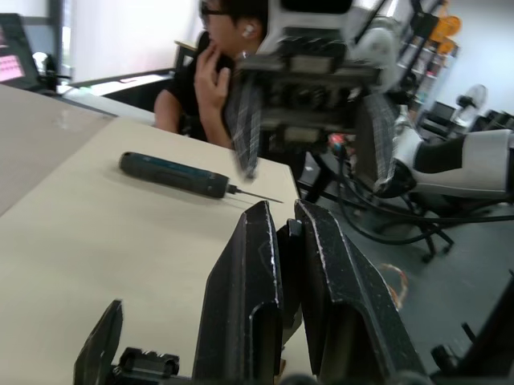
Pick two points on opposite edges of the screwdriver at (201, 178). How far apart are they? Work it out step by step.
True size ≈ 3.7 cm
Edge pixels: (198, 193), (204, 170)
Size in pixels = sqrt((204 - 198)^2 + (193 - 170)^2) = 24 px
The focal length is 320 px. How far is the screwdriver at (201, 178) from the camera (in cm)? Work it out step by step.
Distance from the camera = focal length * true size / size in pixels = 320 * 3.7 / 24 = 49.3 cm
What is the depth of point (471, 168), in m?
0.285
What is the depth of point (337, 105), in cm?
16.6
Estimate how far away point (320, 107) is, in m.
0.168
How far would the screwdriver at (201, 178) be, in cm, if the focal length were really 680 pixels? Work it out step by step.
Distance from the camera = focal length * true size / size in pixels = 680 * 3.7 / 24 = 104.8 cm
